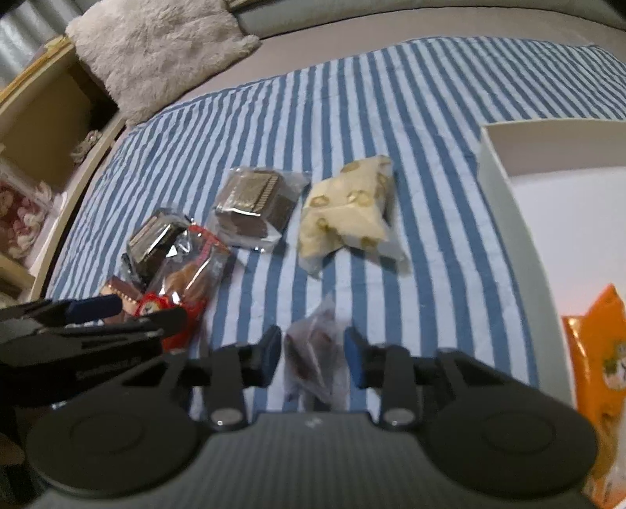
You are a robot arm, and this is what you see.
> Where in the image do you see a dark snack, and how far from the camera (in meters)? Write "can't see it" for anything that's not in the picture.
(313, 356), 0.152 m
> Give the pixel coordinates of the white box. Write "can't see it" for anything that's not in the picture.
(509, 184)
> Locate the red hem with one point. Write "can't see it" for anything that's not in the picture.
can't see it
